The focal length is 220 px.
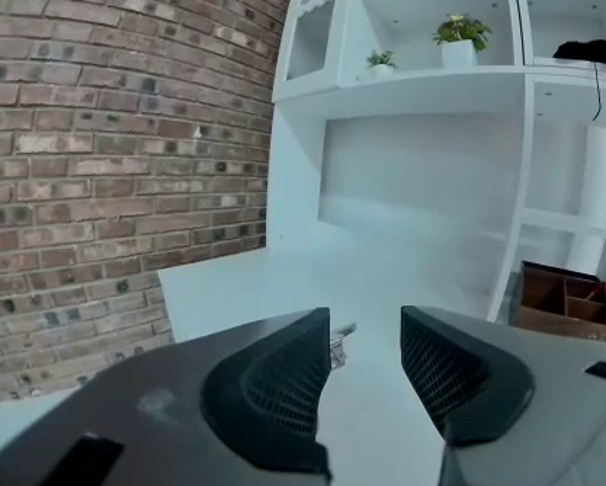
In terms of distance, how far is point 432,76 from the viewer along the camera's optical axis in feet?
0.942

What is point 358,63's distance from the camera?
445 mm

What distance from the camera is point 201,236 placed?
76.7 cm

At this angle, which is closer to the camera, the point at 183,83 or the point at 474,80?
the point at 474,80

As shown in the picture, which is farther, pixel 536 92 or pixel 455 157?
pixel 455 157

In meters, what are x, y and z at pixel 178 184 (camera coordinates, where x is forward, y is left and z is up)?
(0.666, 0.400, 0.169)

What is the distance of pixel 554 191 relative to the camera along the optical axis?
33.9 cm

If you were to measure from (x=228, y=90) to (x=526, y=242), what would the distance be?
3.534ft

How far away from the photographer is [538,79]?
0.152 m

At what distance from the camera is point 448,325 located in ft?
0.226

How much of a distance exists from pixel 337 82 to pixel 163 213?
0.632 metres

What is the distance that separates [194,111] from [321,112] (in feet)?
1.401

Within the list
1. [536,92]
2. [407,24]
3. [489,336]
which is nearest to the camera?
[489,336]

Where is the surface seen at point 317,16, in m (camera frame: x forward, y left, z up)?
(0.456, 0.002, 0.667)

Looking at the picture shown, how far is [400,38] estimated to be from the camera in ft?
1.603

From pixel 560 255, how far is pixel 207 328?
35.07 inches

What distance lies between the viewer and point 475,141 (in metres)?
0.475

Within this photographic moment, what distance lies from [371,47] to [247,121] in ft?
1.620

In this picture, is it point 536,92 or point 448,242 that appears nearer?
point 536,92

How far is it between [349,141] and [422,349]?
874mm

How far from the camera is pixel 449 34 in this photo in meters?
0.237

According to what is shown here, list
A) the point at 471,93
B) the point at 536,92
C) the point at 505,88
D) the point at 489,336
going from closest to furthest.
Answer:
1. the point at 489,336
2. the point at 536,92
3. the point at 505,88
4. the point at 471,93

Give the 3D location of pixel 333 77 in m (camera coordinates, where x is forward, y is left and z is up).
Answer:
(0.439, -0.055, 0.398)
